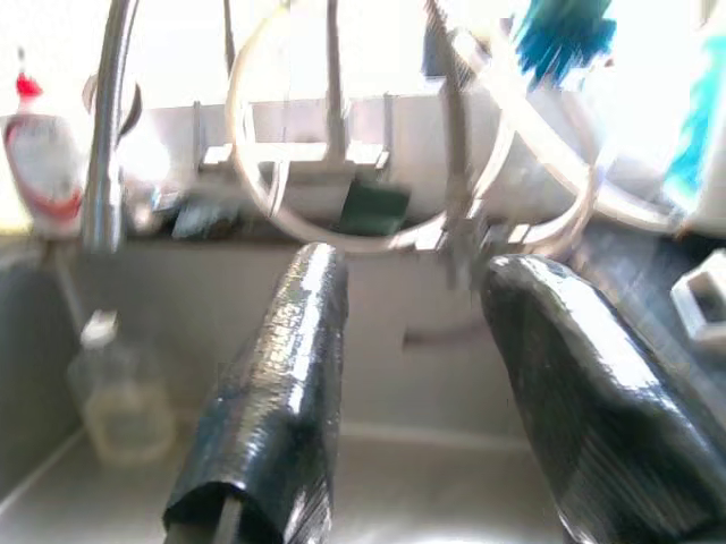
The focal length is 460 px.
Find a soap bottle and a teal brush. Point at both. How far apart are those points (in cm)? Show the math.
Soap bottle: pixel (117, 384), depth ~ 46.6 cm
Teal brush: pixel (563, 34), depth ~ 25.4 cm
Offset across the image ~ 44.6 cm
Depth offset = 46.6 - 25.4 = 21.2 cm
Total distance = sqrt(offset across the image**2 + depth offset**2) = sqrt(44.6**2 + 21.2**2) = 49.4 cm
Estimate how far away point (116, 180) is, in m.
0.270
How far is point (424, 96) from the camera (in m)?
0.420
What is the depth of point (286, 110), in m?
0.441
